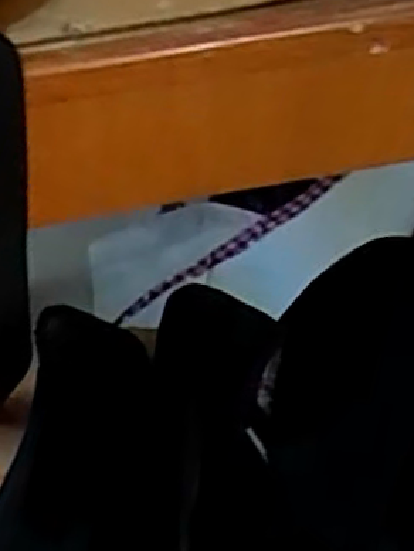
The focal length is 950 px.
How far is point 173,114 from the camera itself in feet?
1.588

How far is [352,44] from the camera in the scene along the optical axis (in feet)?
1.605

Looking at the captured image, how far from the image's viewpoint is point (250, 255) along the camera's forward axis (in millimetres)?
1021

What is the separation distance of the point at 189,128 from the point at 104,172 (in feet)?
0.181

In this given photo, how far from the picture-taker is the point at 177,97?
0.475 meters

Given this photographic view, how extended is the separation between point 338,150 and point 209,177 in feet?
0.241

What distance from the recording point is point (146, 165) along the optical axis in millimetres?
517

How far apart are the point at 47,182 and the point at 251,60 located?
0.420 feet

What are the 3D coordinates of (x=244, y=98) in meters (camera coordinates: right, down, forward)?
(0.018, -0.089, 0.492)

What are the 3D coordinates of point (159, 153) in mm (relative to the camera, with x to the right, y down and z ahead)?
(-26, -64, 510)

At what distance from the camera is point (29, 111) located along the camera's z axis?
1.528ft

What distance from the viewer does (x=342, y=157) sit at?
1.814 feet

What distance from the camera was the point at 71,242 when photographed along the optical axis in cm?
112.7

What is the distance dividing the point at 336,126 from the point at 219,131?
0.225ft

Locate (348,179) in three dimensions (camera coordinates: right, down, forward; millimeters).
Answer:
(142, -97, 1005)

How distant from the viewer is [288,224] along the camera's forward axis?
3.383 feet

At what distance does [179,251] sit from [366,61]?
0.635m
